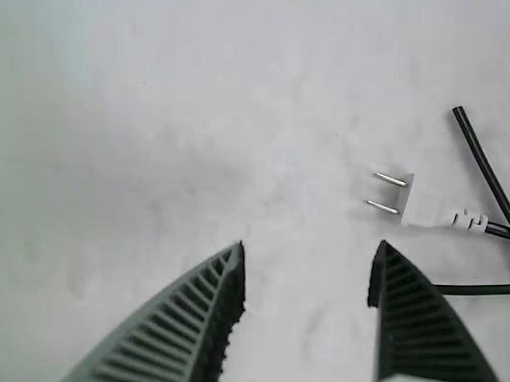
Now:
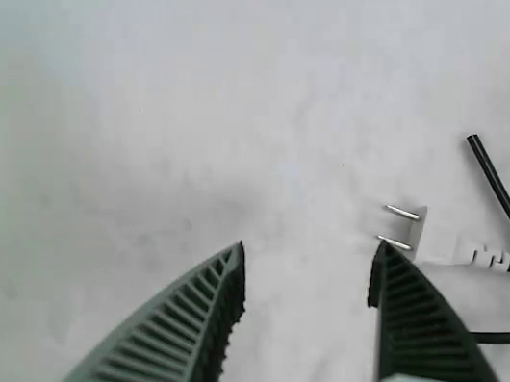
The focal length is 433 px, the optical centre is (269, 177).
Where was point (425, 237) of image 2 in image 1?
[411, 201]
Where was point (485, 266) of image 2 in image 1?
[464, 227]
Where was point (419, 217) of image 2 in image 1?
[405, 184]
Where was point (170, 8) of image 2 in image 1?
out of view
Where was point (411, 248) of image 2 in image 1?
[398, 212]
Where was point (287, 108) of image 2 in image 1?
[282, 80]
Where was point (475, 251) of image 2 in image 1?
[456, 214]
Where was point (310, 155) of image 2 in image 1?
[305, 126]
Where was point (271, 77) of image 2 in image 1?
[267, 50]
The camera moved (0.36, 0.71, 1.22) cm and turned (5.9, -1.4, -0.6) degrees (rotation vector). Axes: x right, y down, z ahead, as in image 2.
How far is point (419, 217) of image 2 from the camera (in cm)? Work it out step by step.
In image 1: (405, 184)
Lens distortion: small
Corrected for the turn = (405, 184) rotated by (-5.9, 1.4, 0.6) degrees = (417, 231)
Parallax in y = 231 − 217 = 14 px
Pixels from centre = 231 − 177 = 54 px
Depth = (focal length × move down − pixels from centre × move ahead) ÷ parallax = (433 × 0.71 − 54 × 1.22) ÷ 14 = (307.43 − 65.88) ÷ 14 = 241.55 ÷ 14 = 17.3 cm
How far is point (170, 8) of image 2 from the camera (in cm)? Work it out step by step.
In image 1: out of view, so can't triangulate
Depth by eye ≈ 21.2 cm
